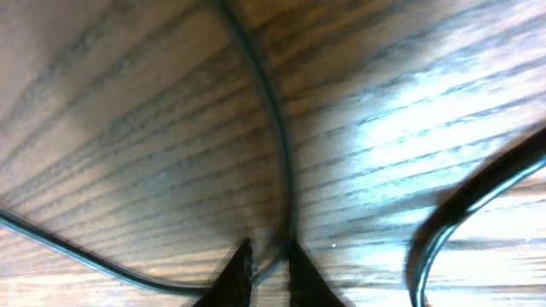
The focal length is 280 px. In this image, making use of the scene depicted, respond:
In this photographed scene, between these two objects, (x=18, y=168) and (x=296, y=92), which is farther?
(x=18, y=168)

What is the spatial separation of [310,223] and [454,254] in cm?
4.8

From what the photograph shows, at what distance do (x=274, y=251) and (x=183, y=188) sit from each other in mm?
41

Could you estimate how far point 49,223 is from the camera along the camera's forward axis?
10.7 centimetres

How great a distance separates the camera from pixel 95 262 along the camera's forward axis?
12.4cm

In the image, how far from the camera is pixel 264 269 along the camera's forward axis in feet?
0.366

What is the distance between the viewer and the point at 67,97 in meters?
0.065

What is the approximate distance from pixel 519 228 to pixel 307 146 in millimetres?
66

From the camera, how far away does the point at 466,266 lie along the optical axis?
93 mm

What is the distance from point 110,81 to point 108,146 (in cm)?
2.2

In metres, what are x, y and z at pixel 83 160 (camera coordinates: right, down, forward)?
(-0.055, 0.002, 0.080)

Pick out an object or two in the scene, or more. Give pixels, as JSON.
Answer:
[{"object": "thicker black cord", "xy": [466, 200]}]

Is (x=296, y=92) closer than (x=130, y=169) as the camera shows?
Yes

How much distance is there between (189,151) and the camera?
2.84 inches

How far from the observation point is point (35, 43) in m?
0.057

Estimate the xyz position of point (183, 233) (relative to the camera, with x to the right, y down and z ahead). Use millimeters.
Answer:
(-33, 29, 100)

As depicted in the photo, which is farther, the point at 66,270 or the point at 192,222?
the point at 66,270

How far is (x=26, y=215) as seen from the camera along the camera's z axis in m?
0.105
